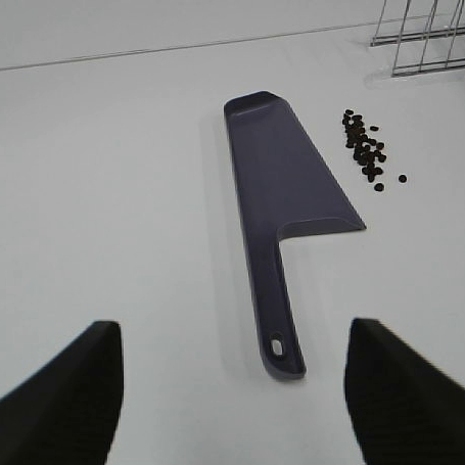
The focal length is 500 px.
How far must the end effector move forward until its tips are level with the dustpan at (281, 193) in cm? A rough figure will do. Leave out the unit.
37
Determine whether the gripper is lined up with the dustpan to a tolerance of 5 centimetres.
nope
